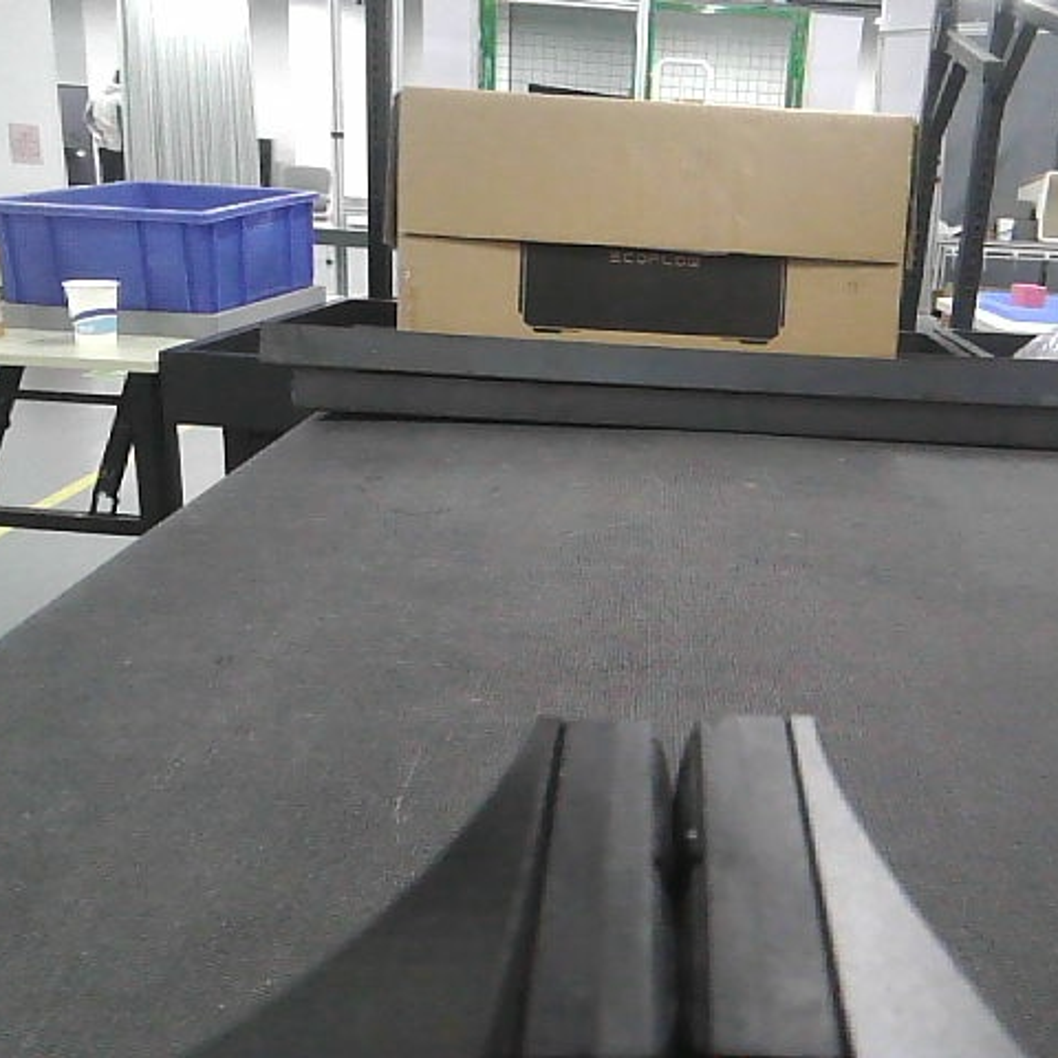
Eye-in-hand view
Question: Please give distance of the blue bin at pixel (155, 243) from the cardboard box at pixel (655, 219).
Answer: 0.824 m

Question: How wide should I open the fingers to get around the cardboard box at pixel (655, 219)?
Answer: 0.213 m

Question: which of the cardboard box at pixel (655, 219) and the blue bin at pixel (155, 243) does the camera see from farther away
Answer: the blue bin

